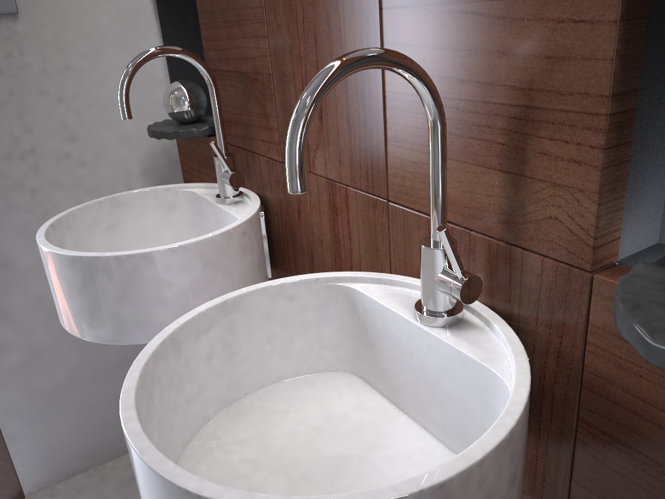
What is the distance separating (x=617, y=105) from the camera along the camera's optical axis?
49 cm

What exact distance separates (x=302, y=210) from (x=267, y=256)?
0.16 m

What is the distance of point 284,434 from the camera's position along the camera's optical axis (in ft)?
2.38

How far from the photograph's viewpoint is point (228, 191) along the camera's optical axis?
1.16 metres

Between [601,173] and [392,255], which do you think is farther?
[392,255]

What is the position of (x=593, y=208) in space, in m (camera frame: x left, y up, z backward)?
(-0.24, 0.04, -0.52)

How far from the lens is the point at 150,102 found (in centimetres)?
150

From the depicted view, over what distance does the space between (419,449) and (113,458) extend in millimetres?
1361

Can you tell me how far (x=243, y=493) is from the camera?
0.44m

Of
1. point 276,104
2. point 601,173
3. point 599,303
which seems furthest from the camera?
point 276,104

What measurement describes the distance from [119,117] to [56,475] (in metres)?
1.03

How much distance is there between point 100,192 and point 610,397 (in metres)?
1.31

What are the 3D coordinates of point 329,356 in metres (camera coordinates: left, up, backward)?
(0.00, -0.15, -0.83)

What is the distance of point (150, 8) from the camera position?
144 cm

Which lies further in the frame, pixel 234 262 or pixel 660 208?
pixel 234 262

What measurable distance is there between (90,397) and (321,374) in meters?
1.08

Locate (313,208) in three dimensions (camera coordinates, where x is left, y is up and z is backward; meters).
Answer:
(0.03, 0.07, -0.99)

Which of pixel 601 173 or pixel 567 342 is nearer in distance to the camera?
pixel 601 173

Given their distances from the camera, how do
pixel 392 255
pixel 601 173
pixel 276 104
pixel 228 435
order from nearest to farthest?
pixel 601 173 → pixel 228 435 → pixel 392 255 → pixel 276 104

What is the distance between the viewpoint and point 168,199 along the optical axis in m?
1.30

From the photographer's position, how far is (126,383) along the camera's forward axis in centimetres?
59

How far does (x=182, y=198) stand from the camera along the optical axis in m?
1.30

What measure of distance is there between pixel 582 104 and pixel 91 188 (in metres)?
1.29
